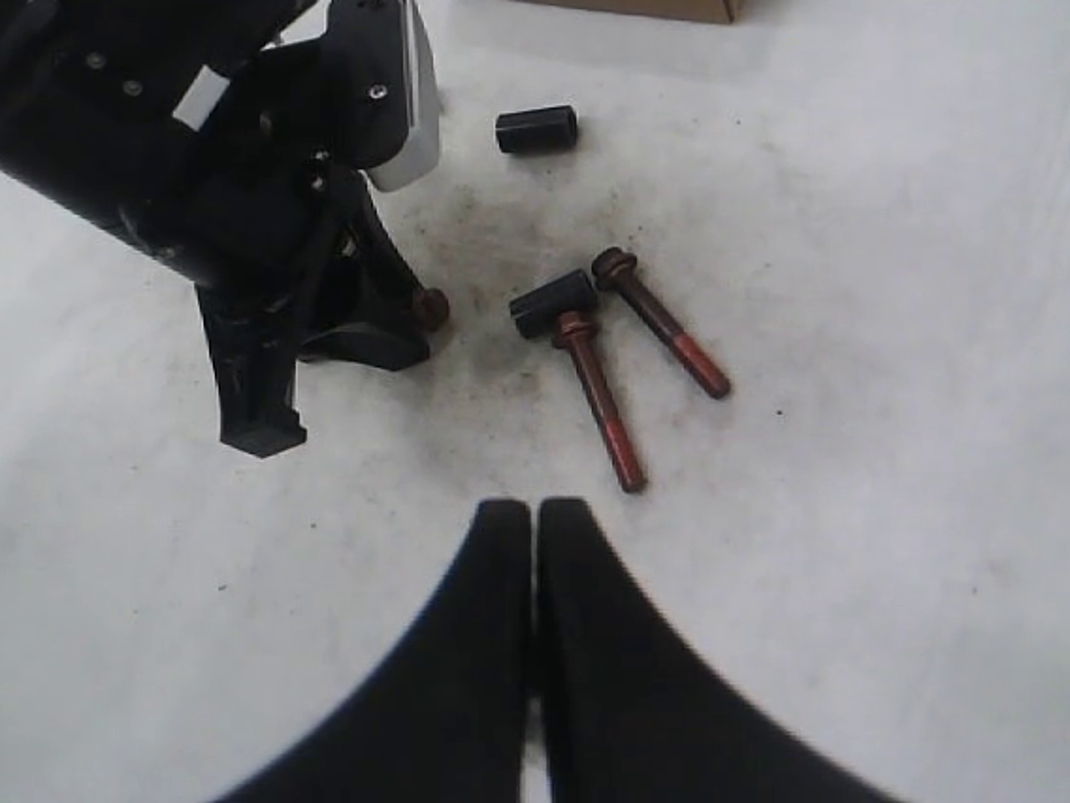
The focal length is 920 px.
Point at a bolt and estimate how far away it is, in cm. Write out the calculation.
Location: (616, 276)
Edges: (603, 254), (712, 397)
Size in pixels = √((712 − 603)² + (397 − 254)²) = 180 px
Real size ≈ 7.1 cm
Distance from the camera = focal length × real size / size in pixels = 920 × 7.1 / 180 = 36.3 cm
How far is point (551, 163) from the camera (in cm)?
41.4
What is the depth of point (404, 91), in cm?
27.3
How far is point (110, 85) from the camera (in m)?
0.241
